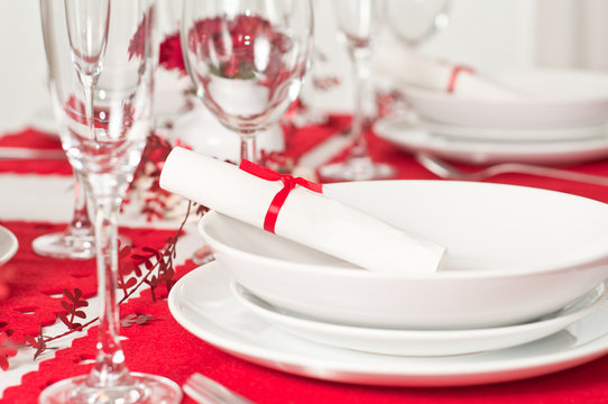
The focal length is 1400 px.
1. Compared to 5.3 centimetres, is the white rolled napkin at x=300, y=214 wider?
No.
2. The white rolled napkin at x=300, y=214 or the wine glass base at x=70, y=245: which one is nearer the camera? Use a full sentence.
Of the white rolled napkin at x=300, y=214 and the wine glass base at x=70, y=245, the one in front from the camera's view is the white rolled napkin.
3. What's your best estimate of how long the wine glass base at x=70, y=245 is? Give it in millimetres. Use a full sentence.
At its longest, the wine glass base at x=70, y=245 measures roughly 67 millimetres.
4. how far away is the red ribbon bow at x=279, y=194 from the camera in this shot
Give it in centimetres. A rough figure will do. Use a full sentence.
In this image, the depth of the red ribbon bow at x=279, y=194 is roughly 78 centimetres.
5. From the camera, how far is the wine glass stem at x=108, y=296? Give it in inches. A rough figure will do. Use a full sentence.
The wine glass stem at x=108, y=296 is at a depth of 27 inches.
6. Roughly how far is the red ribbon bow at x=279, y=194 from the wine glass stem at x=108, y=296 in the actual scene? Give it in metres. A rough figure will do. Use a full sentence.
The segment joining the red ribbon bow at x=279, y=194 and the wine glass stem at x=108, y=296 has a length of 0.13 metres.
